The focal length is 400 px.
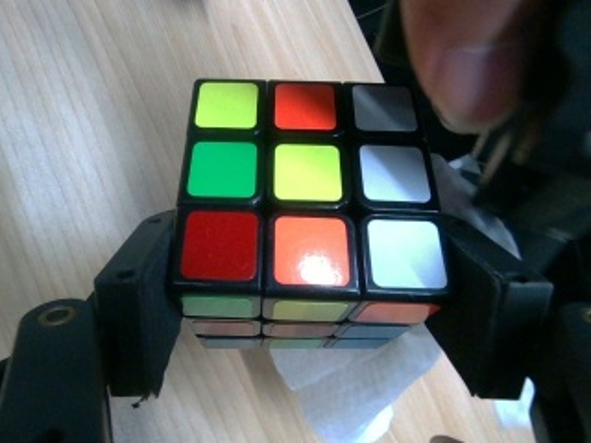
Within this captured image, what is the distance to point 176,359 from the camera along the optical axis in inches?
6.01

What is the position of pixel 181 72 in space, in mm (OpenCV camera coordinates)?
(-62, -80, 212)

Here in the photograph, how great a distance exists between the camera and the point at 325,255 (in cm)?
7.2

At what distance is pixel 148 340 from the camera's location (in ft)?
0.198

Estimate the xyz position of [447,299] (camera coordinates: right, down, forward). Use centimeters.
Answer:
(2.7, 1.4, 7.4)

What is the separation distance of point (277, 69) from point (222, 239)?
0.249 m

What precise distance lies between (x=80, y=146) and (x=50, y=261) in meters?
0.049

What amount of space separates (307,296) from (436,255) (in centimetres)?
2.5

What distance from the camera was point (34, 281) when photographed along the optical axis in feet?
0.403

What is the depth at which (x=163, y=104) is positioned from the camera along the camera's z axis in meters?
0.194

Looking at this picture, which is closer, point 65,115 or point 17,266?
point 17,266

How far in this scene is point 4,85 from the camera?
0.447 ft

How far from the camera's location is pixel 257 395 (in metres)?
0.177

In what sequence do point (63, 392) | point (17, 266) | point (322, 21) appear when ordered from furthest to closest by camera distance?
1. point (322, 21)
2. point (17, 266)
3. point (63, 392)

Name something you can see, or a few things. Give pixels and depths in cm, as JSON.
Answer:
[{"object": "colour cube", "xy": [311, 198], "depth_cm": 7.7}]

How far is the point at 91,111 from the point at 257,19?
0.593 ft

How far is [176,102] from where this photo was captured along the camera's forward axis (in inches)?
7.91

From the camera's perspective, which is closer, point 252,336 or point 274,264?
point 274,264
